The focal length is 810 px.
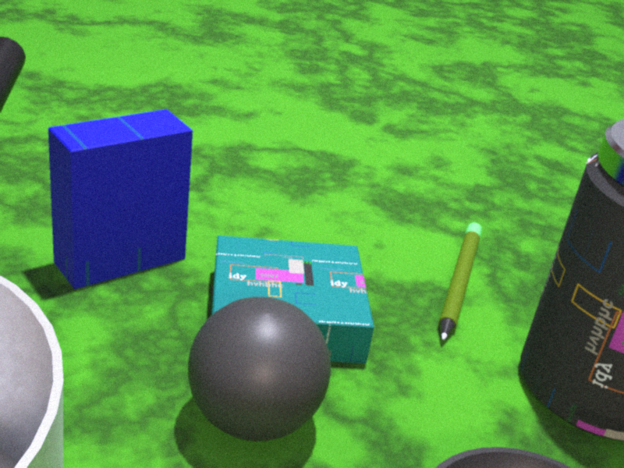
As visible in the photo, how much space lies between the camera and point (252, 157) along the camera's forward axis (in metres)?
0.638

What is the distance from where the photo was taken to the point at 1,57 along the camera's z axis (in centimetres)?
43.0

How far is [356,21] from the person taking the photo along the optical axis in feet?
3.234

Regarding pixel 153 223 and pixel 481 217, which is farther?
pixel 481 217

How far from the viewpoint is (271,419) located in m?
0.353

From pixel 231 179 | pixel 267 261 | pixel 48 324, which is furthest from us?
pixel 231 179

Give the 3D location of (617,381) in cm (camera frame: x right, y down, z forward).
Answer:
(14.8, 7.1, 39.4)

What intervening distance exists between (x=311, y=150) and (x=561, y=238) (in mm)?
290

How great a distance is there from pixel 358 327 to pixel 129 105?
35.5cm

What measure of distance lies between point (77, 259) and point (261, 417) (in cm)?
16.5

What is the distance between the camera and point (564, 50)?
3.273 ft

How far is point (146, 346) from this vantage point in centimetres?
43.3

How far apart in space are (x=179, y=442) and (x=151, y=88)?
426mm

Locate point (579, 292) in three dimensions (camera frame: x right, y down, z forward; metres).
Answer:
(0.130, 0.028, 0.392)

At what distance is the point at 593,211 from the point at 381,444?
0.492 ft

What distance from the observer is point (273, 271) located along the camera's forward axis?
461 mm

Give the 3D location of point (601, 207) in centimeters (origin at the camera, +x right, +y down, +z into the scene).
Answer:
(13.3, -1.2, 37.3)

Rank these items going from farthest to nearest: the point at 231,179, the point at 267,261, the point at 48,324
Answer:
the point at 231,179
the point at 267,261
the point at 48,324

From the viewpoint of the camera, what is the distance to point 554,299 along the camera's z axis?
411 millimetres

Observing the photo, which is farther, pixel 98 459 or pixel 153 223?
pixel 153 223

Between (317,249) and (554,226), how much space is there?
0.216 metres

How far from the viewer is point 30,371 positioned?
12.43 inches
